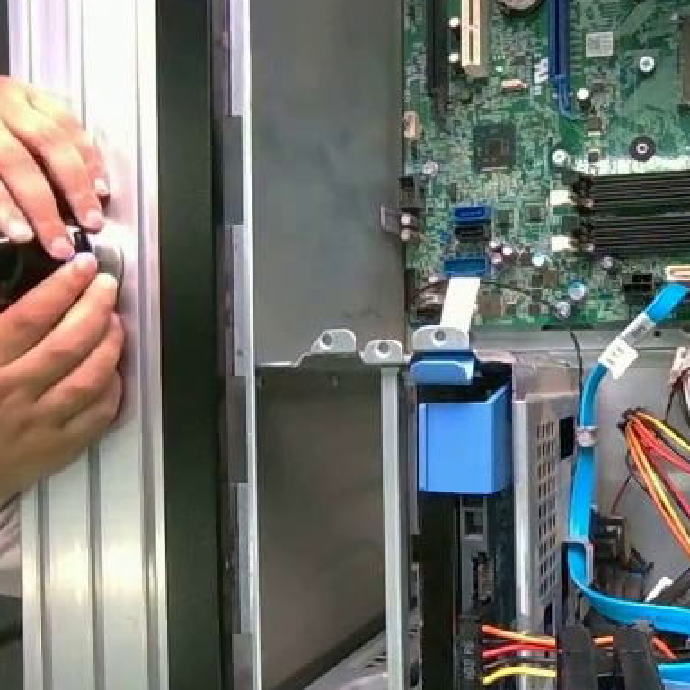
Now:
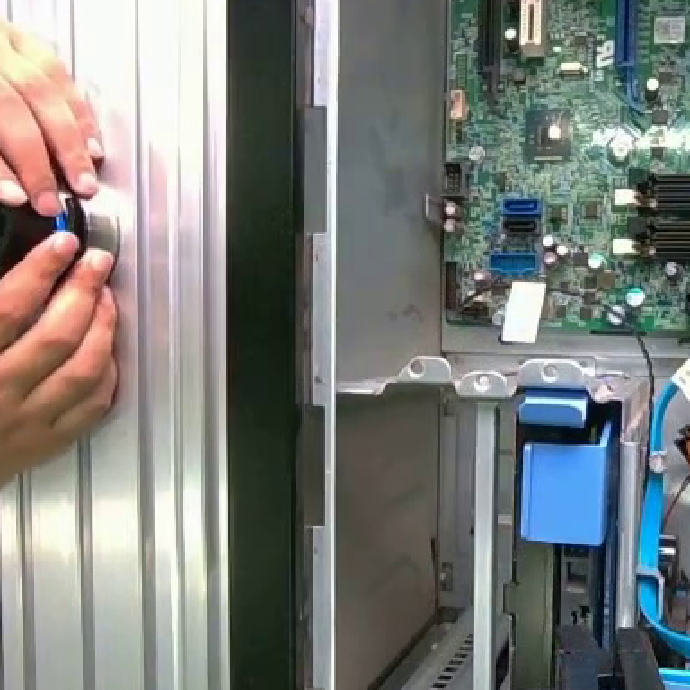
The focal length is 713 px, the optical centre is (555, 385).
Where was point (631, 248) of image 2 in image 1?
[568, 245]
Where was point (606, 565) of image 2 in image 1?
[502, 514]
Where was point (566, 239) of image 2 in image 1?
[514, 242]
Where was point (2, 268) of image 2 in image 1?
[16, 292]
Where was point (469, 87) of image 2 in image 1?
[422, 109]
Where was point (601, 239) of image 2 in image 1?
[545, 240]
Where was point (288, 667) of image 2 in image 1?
[216, 611]
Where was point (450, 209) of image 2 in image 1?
[405, 219]
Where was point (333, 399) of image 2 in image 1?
[252, 370]
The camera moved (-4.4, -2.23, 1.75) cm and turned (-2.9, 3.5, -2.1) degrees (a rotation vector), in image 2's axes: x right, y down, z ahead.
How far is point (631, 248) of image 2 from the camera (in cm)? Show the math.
Same point in image 1: (568, 245)
Lens distortion: small
Without the rotation = (568, 245) rotated by (2.9, -3.5, 2.1) degrees = (530, 207)
Disparity in x = 530 - 631 = -101 px
Pixels from centre = 530 - 555 = -25 px
Depth = (focal length * move right - pixels from centre * move ahead) / disparity = (713 * (-4.4) - (-25) * 1.75) / (-101) = (-3137.2 - (-43.75)) / (-101) = -3093.45 / (-101) = 30.6 cm
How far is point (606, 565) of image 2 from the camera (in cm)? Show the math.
Same point in image 1: (502, 514)
Lens distortion: small
Without the rotation = (502, 514) rotated by (2.9, -3.5, 2.1) degrees = (454, 475)
Disparity in x = 454 - 606 = -152 px
Pixels from centre = 454 - 555 = -101 px
Depth = (focal length * move right - pixels from centre * move ahead) / disparity = (713 * (-4.4) - (-101) * 1.75) / (-152) = (-3137.2 - (-176.75)) / (-152) = -2960.45 / (-152) = 19.5 cm
